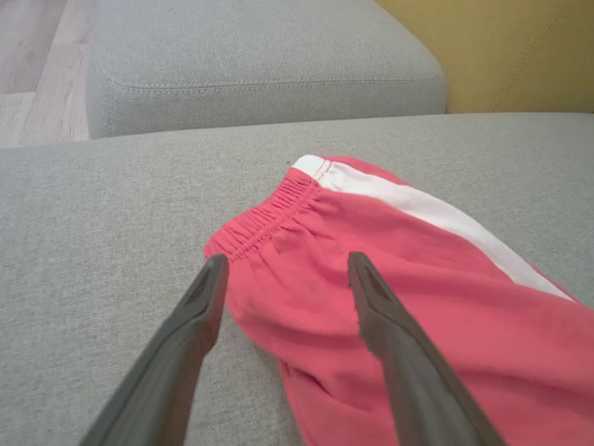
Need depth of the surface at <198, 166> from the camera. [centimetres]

23.1 centimetres

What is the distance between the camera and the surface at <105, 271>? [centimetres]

15.9 centimetres

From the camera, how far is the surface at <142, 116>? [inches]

14.3 inches

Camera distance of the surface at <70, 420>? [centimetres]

11.5 centimetres

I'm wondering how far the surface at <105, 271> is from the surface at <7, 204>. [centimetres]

9.6 centimetres

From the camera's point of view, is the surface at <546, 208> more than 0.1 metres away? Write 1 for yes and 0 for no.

1

